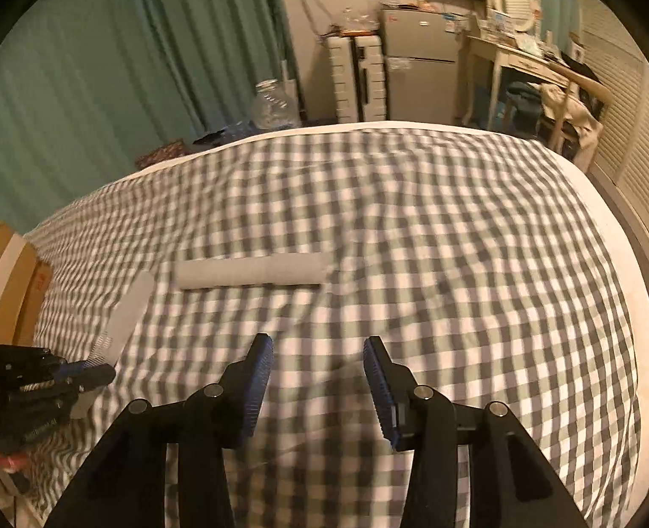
Verify: the spot at (446,389) has smaller depth from the camera than the spot at (322,160).
A: No
B: Yes
B
Which has the larger depth value, the spot at (109,349) or the spot at (358,409)?
A: the spot at (109,349)
B: the spot at (358,409)
A
For this image, determine the depth of the spot at (455,283).
A: 5.1 centimeters
B: 11.1 centimeters
C: 7.5 centimeters
D: 16.4 centimeters
D
Along the viewing direction, how far away is the spot at (214,95)?
A: 430.0 centimeters
B: 153.0 centimeters
C: 256.5 centimeters
B
What is the depth value of the spot at (406,363)?
A: 24.9 centimeters
B: 14.2 centimeters
B
Estimate the real-world distance between the spot at (214,95) and the spot at (322,160).
A: 107.6 centimeters
B: 191.7 centimeters
B
Measure the spot at (406,363) to the spot at (455,283), straight line.
A: 2.2 centimeters
B: 1.2 centimeters
C: 3.7 centimeters
D: 6.5 centimeters
D
